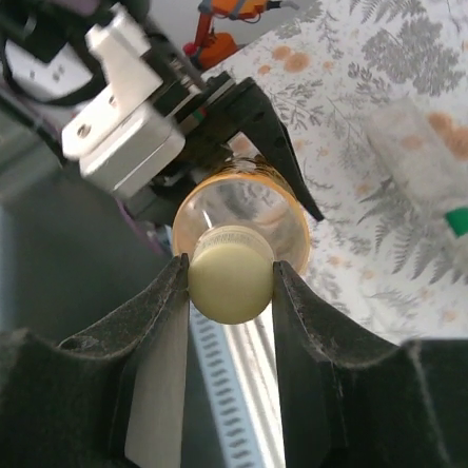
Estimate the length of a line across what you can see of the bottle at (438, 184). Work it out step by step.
Physical span ≈ 6.1 cm
Endpoints: (413, 204), (461, 168)
Apparent span = √((461 − 413)² + (204 − 168)²) = 60 px
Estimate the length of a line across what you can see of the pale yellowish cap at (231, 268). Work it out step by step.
Physical span ≈ 3.3 cm
Endpoints: (228, 324), (234, 226)
Apparent span = √((234 − 228)² + (324 − 226)²) = 98 px
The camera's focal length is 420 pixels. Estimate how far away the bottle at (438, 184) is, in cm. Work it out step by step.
Depth = focal length × physical span / apparent span = 420 × 6.1 / 60 = 42.7 cm
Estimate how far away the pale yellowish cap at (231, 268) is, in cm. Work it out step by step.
Depth = focal length × physical span / apparent span = 420 × 3.3 / 98 = 14.1 cm
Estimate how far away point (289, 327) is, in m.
0.085
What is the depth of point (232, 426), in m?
0.452
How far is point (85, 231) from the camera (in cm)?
68.9
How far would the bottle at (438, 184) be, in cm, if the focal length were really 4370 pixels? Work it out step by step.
Depth = focal length × physical span / apparent span = 4370 × 6.1 / 60 = 444.3 cm
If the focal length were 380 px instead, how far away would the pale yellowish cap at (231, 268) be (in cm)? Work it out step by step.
Depth = focal length × physical span / apparent span = 380 × 3.3 / 98 = 12.8 cm
